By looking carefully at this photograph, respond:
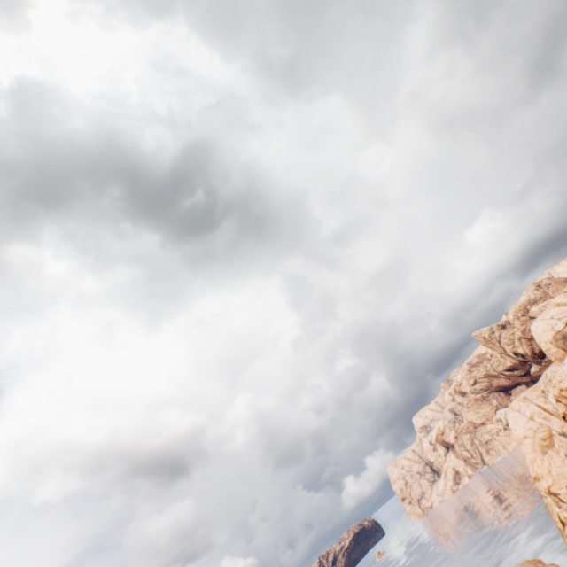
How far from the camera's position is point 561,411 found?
155 feet

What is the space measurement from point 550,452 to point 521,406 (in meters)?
9.07

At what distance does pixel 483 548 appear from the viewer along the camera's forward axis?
239 feet

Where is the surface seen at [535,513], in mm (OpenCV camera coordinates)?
(60901, 55549, 68500)

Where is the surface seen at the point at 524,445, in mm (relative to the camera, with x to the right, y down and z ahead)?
(52132, 34914, 61219)

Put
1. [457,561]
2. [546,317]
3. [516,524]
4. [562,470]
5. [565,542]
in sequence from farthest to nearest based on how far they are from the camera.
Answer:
[457,561] → [516,524] → [546,317] → [562,470] → [565,542]

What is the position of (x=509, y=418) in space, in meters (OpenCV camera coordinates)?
(52.05, 31.07, 65.19)

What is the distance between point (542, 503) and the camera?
70000mm

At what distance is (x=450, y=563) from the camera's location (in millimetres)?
79312

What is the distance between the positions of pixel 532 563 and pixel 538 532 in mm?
13812

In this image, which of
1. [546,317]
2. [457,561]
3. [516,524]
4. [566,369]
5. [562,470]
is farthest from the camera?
[457,561]

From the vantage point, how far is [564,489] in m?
54.0

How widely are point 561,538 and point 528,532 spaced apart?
12772 millimetres

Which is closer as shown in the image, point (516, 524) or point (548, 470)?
point (548, 470)

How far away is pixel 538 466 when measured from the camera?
58.2 metres

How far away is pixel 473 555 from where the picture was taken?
73.8 metres

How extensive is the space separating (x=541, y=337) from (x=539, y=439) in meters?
21.2

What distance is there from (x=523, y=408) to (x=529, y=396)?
5590mm

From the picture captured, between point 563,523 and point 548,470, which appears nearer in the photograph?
point 563,523

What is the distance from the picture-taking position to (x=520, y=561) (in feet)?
186

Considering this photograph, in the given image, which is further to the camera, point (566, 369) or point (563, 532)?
point (563, 532)

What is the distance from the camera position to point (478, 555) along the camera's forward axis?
235 ft

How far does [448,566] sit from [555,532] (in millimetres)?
37473
